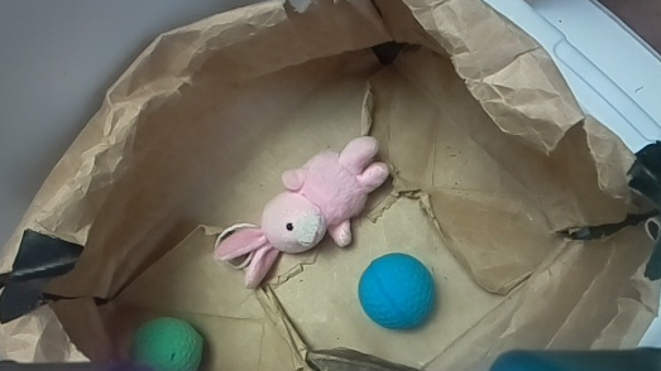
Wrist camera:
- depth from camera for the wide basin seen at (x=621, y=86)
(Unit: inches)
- 9.3 in.
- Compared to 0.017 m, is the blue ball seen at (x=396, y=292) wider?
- Yes.
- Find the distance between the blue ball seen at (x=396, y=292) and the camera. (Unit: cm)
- 20.8 cm.
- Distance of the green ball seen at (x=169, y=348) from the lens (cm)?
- 23.3 cm.
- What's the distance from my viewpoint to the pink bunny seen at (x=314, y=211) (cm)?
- 22.5 cm.
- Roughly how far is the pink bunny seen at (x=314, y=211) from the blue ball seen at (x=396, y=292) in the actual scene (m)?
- 0.061 m.
